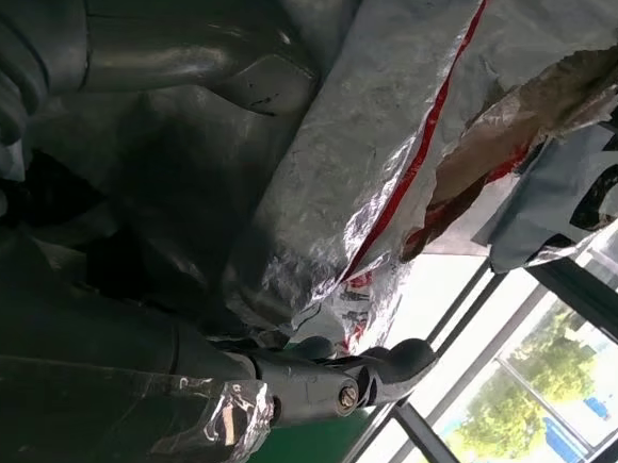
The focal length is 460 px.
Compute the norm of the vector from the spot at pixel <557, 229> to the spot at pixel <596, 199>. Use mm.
Roughly 31 millimetres in a straight line.

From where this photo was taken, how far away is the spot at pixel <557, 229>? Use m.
That's 0.320 metres.

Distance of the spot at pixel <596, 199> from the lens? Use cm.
30.4 centimetres, roughly.

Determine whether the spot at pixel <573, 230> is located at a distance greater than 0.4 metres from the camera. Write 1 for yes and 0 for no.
0

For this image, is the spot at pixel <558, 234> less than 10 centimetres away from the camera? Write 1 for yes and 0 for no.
0

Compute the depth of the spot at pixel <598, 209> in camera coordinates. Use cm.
It's roughly 30.7 centimetres from the lens.

